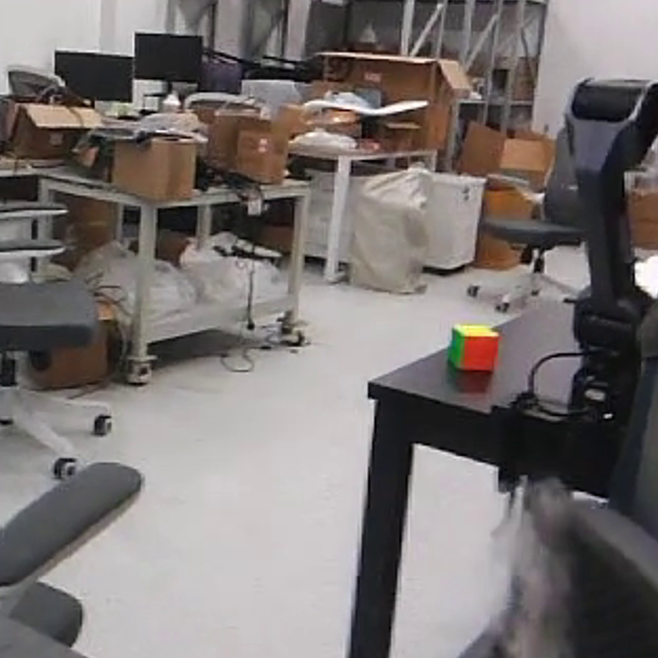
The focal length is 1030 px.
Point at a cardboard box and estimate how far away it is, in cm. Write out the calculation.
Position in the image: (49, 131)
Endpoints: (13, 131), (87, 131)
Size in pixels = 87 - 13 = 74 px
Actual size: about 25.3 cm
Depth = focal length * actual size / size in pixels = 1030 * 25.3 / 74 = 352.1 cm
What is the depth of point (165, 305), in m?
3.741
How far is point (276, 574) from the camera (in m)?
2.334
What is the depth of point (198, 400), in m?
3.468
